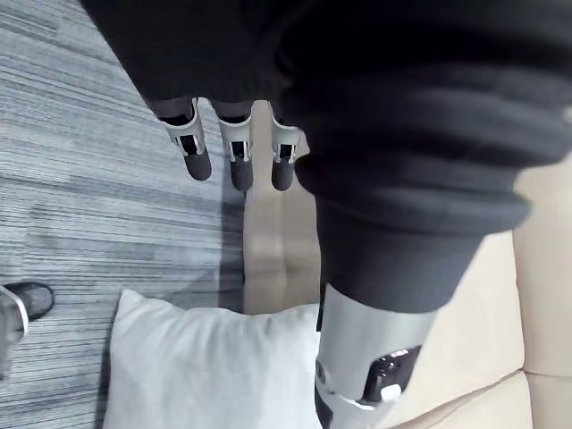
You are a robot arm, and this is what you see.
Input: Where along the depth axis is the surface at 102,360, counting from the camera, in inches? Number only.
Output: 17.4
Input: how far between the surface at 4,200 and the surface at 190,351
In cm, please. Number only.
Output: 38.9
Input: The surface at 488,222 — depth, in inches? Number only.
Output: 2.4
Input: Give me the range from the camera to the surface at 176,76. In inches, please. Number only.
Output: 3.2
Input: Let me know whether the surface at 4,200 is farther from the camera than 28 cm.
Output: yep
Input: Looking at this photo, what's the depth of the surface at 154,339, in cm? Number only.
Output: 45.2
